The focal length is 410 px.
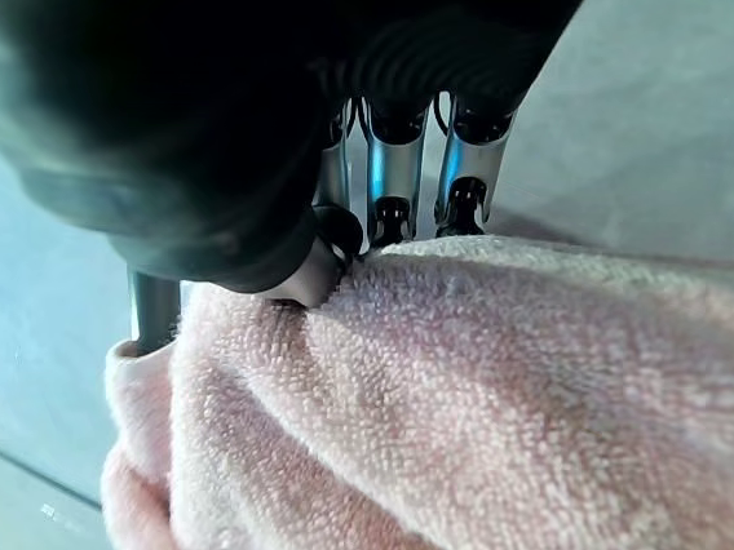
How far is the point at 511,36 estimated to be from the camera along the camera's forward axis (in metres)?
0.074

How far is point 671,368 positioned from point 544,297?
3.5 cm

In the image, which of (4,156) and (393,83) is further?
(393,83)

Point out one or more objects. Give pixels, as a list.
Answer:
- towel (478,386)

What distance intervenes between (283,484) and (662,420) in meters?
0.090

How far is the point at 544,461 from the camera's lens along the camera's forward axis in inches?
3.69

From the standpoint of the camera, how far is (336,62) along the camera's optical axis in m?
0.069

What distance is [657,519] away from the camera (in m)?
0.089

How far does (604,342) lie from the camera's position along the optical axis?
0.339ft

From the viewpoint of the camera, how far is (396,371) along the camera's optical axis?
84 millimetres

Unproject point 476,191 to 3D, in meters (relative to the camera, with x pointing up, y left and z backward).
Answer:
(0.028, -0.037, -0.144)

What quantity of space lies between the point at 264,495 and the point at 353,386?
0.030 m

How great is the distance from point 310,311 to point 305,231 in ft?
0.057

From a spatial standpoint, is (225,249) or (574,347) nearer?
(225,249)

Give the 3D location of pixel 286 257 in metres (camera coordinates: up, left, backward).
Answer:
(0.004, 0.017, -0.085)

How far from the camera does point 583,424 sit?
0.097 m

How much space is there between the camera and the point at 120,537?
0.107m
